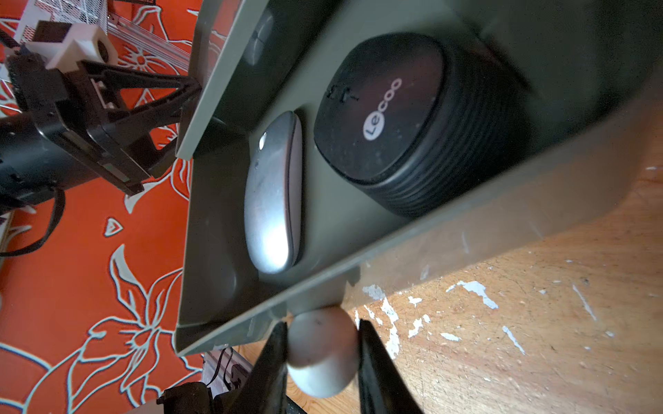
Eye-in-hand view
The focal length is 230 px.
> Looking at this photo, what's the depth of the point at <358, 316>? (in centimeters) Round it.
29
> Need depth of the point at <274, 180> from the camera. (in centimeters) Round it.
15
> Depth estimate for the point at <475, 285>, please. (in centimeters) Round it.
20
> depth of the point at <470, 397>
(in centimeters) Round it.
19
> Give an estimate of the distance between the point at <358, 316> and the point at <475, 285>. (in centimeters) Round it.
14
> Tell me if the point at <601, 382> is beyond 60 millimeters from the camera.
yes
